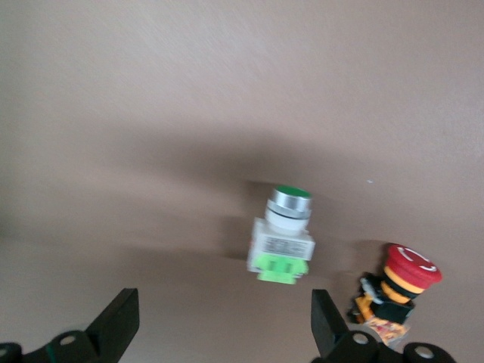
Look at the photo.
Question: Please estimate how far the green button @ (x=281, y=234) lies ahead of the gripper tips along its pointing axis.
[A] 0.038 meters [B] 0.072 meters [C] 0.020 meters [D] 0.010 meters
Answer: A

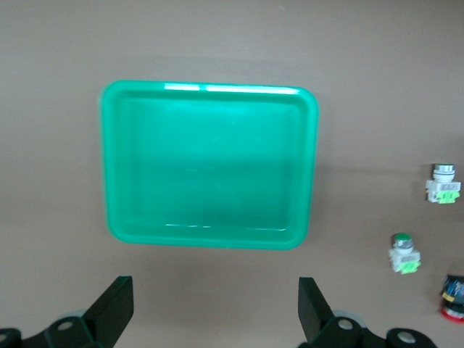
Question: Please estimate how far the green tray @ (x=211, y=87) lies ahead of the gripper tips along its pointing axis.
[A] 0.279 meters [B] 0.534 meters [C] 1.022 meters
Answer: A

